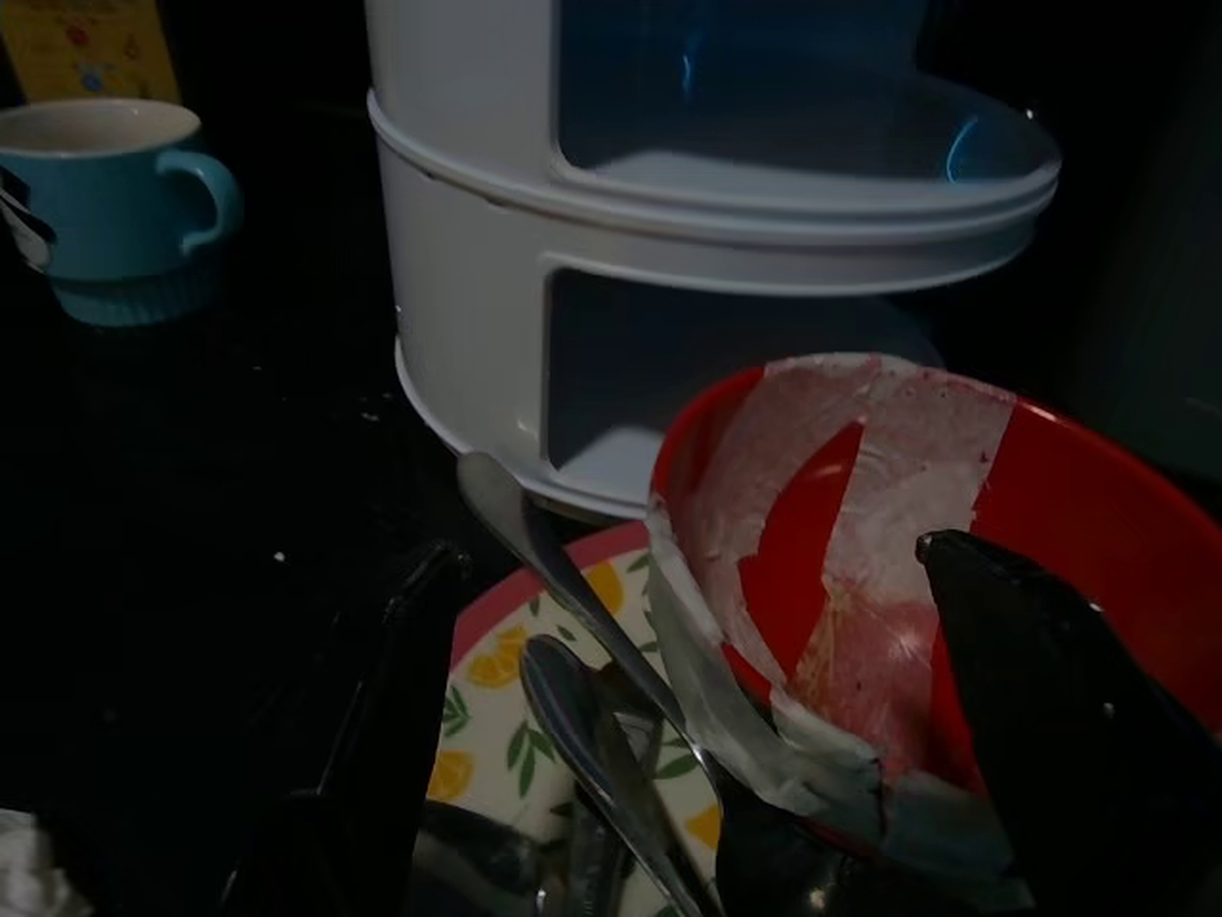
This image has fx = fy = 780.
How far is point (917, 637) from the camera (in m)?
0.211
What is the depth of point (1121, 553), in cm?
17.8
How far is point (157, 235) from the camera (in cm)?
31.9
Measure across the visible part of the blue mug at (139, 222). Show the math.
Actual size ~ 10.9 cm
Edges: (85, 99), (181, 316)
Apparent size = sqrt((181 - 85)**2 + (316 - 99)**2) = 237 px
